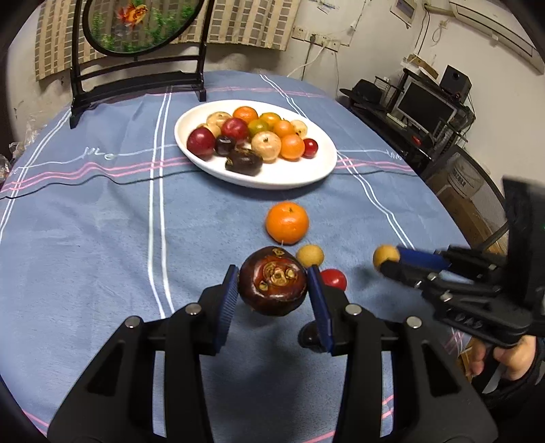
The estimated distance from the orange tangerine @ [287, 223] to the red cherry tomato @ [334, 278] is 7.0cm.
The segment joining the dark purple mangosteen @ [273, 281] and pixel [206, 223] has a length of 13.2cm.
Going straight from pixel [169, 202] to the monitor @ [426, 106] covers 159.2cm.
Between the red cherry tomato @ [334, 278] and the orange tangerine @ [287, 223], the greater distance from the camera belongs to the orange tangerine.
